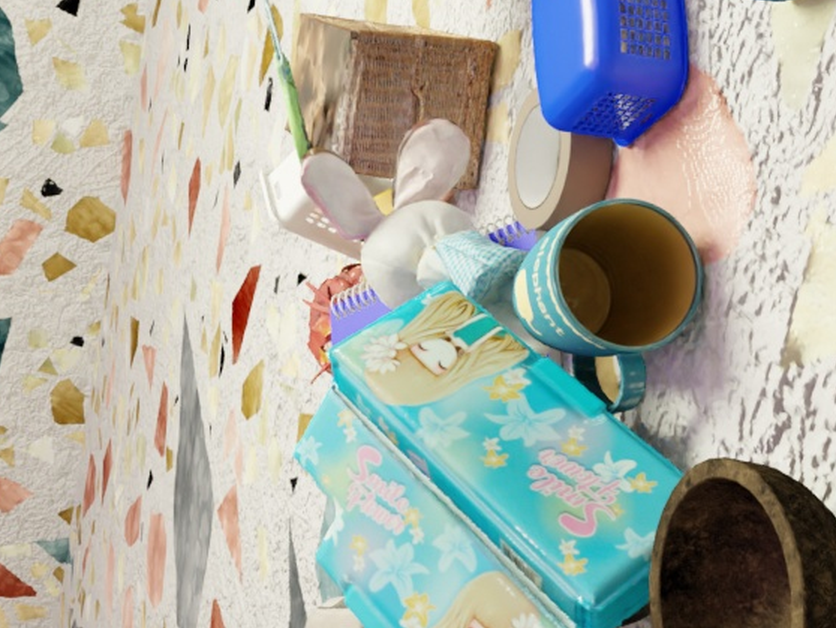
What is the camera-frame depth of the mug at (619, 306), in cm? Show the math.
Opposite edges: (551, 227), (673, 339)
Physical size across the line of sight ≈ 9.2 cm
Size in pixels = √((673 - 551)² + (339 - 227)²) = 166 px
Focal length ≈ 1370 px
Distance from the camera = focal length · physical size / size in pixels = 1370 · 9.2 / 166 = 75.9 cm
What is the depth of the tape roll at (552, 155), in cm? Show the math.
Opposite edges: (532, 92), (533, 229)
Physical size across the line of sight ≈ 8.8 cm
Size in pixels = √((533 - 532)² + (229 - 92)²) = 137 px
Distance from the camera = focal length · physical size / size in pixels = 1370 · 8.8 / 137 = 88.0 cm
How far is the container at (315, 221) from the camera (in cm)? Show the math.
Opposite edges: (283, 159), (388, 206)
Physical size across the line of sight ≈ 9.9 cm
Size in pixels = √((388 - 283)² + (206 - 159)²) = 115 px
Distance from the camera = focal length · physical size / size in pixels = 1370 · 9.9 / 115 = 117.9 cm
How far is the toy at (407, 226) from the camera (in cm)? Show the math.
Opposite edges: (315, 152), (351, 332)
Physical size across the line of sight ≈ 12.0 cm
Size in pixels = √((351 - 315)² + (332 - 152)²) = 184 px
Distance from the camera = focal length · physical size / size in pixels = 1370 · 12.0 / 184 = 89.3 cm
